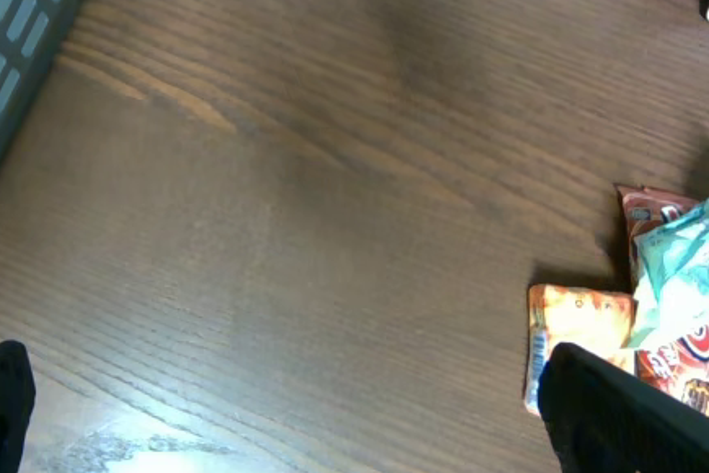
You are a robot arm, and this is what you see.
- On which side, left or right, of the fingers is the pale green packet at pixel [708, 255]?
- right
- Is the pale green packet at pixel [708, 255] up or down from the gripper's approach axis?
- down
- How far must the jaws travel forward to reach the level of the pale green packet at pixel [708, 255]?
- 172 millimeters
